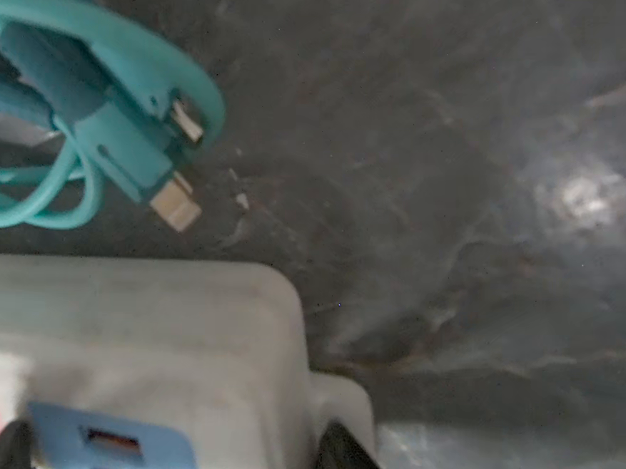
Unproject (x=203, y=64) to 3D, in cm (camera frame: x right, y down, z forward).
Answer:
(-1.9, -2.8, 7.9)

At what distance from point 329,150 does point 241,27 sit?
0.081 feet

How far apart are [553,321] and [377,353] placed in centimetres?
2.9

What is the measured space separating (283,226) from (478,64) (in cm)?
4.0

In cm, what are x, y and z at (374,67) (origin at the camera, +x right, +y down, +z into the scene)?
(0.9, -2.4, 7.8)

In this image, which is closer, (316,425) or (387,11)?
(387,11)

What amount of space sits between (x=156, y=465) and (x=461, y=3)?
0.264 feet

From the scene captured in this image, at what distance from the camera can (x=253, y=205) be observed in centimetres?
9.2

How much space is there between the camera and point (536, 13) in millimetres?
73

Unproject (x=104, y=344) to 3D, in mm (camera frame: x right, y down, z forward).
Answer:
(-34, 17, 74)

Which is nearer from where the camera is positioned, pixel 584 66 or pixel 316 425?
pixel 584 66

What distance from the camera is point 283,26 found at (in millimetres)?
76

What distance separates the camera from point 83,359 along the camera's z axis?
0.074 metres

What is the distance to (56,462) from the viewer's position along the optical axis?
84 millimetres

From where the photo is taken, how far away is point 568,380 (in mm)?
100

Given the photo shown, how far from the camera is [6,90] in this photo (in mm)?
72

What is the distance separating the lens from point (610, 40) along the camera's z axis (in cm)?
7.4

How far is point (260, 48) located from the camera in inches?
3.05

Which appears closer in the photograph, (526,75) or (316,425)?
(526,75)

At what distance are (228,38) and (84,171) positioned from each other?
3.6 cm

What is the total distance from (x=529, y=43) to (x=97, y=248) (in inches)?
3.42
